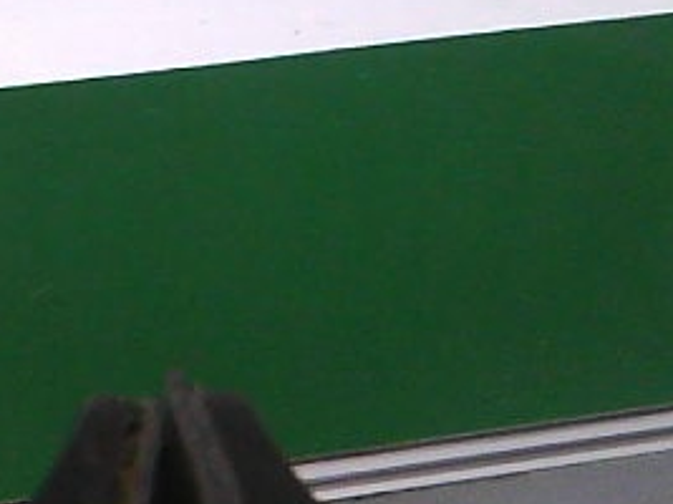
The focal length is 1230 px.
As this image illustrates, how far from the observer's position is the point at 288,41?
0.52 m

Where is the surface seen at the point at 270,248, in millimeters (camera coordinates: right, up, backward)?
(-19, 1, -360)

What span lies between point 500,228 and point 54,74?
0.21m

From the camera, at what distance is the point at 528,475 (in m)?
0.34

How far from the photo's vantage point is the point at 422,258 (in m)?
0.36

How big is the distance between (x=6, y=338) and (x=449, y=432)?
4.72 inches

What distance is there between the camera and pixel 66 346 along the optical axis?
33.0 cm

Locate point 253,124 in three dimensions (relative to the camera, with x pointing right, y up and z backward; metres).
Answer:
(-0.026, 0.040, -0.391)

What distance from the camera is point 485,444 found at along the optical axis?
1.088 feet

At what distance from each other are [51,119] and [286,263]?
0.299 feet

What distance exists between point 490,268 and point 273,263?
0.06 m

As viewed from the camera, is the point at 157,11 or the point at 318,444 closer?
the point at 318,444

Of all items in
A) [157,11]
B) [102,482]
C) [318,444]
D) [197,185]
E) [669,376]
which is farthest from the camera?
[157,11]

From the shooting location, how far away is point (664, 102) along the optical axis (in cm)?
41.6

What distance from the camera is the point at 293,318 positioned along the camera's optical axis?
345mm

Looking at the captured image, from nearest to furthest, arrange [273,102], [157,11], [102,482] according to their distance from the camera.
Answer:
1. [102,482]
2. [273,102]
3. [157,11]

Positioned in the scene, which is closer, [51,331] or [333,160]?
[51,331]

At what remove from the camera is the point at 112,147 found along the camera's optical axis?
0.38 meters

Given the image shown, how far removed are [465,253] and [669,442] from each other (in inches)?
2.87

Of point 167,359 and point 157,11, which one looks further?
point 157,11

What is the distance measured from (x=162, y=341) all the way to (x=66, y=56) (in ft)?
0.68

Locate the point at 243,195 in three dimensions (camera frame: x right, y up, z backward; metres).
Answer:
(-0.028, 0.017, -0.372)

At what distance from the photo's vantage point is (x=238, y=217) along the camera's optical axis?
1.200 feet
